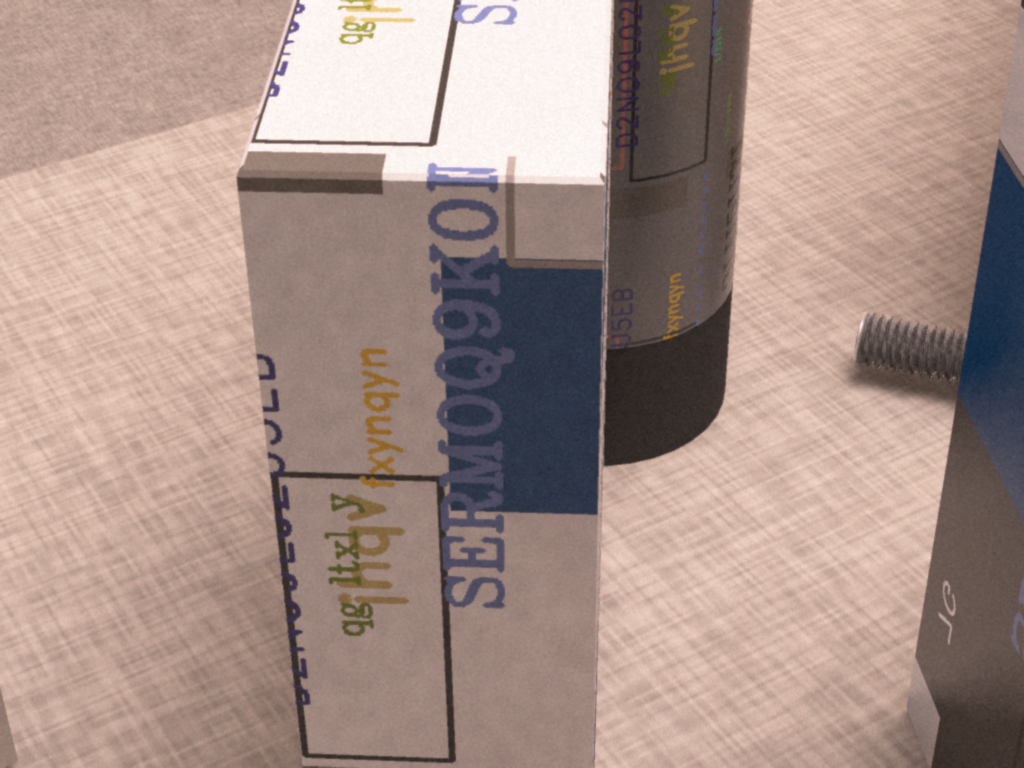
**Question:** What's the depth of the point at [138, 368] in this frame?
A. 172 mm B. 571 mm C. 313 mm D. 94 mm
**Answer:** B

**Question:** Any idea how far the point at [373, 532] is from the point at [358, 261]?
A. 95 mm B. 54 mm
**Answer:** B

**Question:** how far the point at [138, 368] from the point at [200, 545]
A. 223 mm B. 83 mm C. 50 mm D. 136 mm
**Answer:** B

**Question:** what's the real distance the point at [380, 370] to the point at [271, 227]
A. 20 mm B. 30 mm C. 13 mm D. 45 mm
**Answer:** B

**Question:** In terms of distance from the camera, does the point at [373, 532] exceed the point at [275, 615]?
A. Yes B. No
**Answer:** B

**Question:** Is the point at [271, 227] out past 100 mm from the camera?
A. No B. Yes
**Answer:** B

